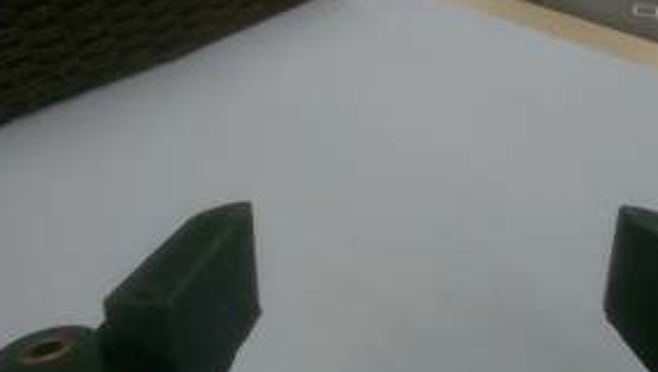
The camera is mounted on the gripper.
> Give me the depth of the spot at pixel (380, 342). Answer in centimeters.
21.1 cm.
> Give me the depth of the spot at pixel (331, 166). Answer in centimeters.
29.9 cm.
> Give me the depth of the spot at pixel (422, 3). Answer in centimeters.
46.6 cm.
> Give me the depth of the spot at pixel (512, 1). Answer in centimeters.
49.2 cm.
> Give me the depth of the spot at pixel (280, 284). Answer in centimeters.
23.8 cm.
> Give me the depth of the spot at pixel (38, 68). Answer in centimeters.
34.6 cm.
